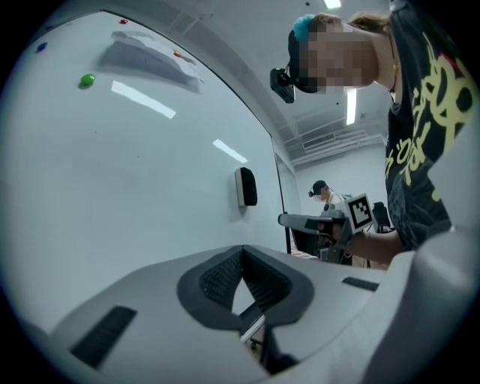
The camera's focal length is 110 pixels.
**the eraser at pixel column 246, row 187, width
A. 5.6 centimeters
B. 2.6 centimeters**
A

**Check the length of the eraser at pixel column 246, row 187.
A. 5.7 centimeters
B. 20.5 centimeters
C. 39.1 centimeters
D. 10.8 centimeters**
D

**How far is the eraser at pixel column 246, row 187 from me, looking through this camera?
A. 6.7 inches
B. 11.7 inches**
B

